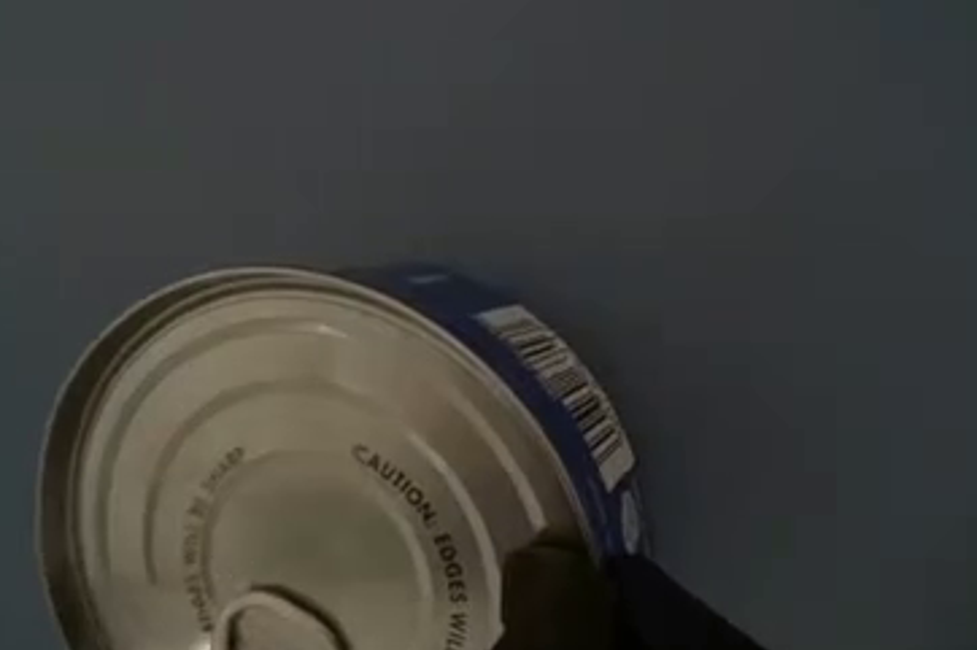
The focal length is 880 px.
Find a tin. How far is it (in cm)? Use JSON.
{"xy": [333, 430], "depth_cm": 10.9}
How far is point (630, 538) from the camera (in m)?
0.12
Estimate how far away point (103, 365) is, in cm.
11.7
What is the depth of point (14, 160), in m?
0.17
